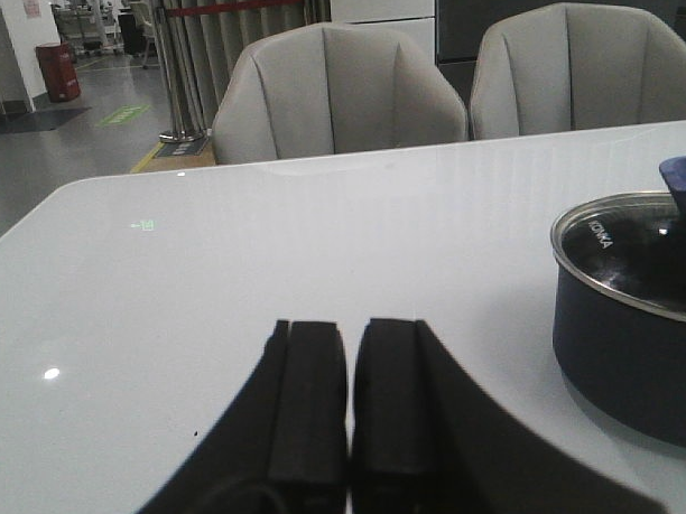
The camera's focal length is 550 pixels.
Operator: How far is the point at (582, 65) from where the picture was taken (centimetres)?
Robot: It's 106.3 centimetres away.
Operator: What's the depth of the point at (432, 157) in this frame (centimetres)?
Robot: Its depth is about 79.6 centimetres.
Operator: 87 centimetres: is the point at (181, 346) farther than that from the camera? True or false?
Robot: false
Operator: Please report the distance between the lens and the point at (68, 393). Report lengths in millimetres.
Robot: It's about 405 millimetres away.
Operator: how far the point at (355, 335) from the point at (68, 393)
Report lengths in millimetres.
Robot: Straight line: 212 millimetres.
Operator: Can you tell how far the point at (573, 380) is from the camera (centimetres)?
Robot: Approximately 35.3 centimetres.
